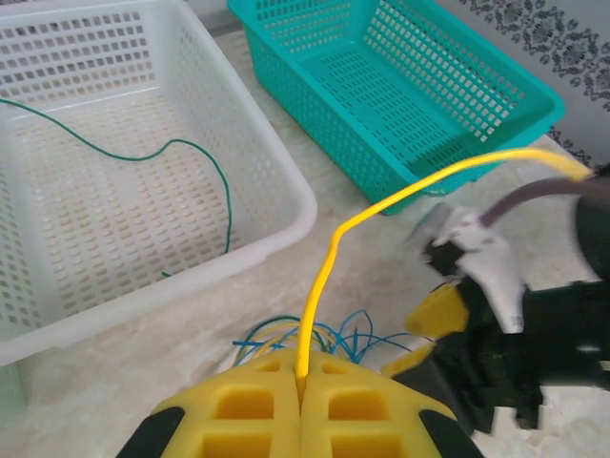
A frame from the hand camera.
range the teal basket at (458,125) to the surface at (159,116) (m): 0.399
the teal basket at (458,125) z distance from camera (m): 0.522
shallower of the surface at (245,405) and the surface at (159,116): surface at (245,405)
